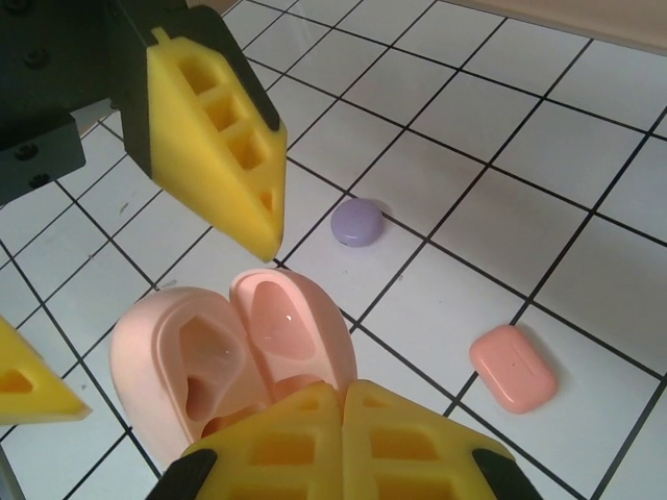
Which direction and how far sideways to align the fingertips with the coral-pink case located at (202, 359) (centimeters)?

left: 2.9 cm

